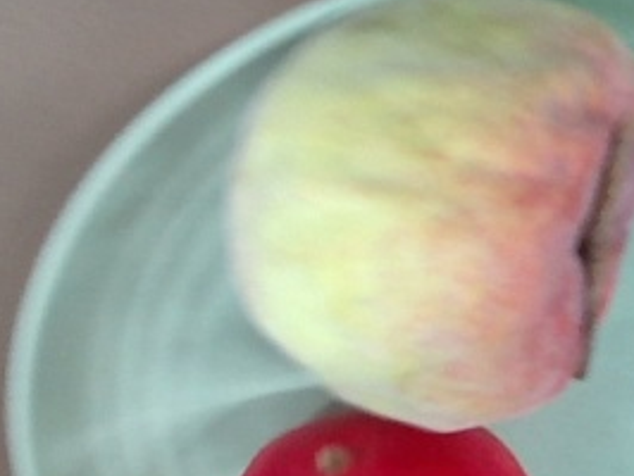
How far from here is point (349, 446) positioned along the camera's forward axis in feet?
0.569

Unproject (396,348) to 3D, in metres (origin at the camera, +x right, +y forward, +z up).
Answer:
(0.013, 0.145, -0.018)

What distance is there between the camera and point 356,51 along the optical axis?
5.93 inches

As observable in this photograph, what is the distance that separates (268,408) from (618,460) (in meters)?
0.091

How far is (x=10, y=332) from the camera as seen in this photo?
9.13 inches

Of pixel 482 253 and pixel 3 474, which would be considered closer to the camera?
pixel 482 253

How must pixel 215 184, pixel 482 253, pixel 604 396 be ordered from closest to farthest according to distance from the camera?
1. pixel 482 253
2. pixel 215 184
3. pixel 604 396

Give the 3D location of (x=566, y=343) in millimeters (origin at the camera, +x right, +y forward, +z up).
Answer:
(41, 153, -18)

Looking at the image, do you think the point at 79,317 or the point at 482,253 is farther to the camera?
the point at 79,317

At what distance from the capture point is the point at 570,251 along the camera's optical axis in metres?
0.146

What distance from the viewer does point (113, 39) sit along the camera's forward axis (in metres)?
0.207

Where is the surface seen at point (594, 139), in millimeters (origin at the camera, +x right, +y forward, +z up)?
(42, 143, 15)

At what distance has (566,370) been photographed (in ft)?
0.513

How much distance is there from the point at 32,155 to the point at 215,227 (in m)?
0.047

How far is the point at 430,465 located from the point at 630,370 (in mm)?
77

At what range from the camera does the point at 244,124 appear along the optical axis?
19.5cm

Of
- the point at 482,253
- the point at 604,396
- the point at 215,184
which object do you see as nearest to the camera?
the point at 482,253

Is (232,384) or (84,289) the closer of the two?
(84,289)

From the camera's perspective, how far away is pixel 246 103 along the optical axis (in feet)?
0.626

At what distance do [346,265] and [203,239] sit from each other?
74 millimetres

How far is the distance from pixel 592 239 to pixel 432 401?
0.037m

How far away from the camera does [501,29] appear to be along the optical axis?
0.151 m

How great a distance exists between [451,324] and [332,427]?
0.050 metres
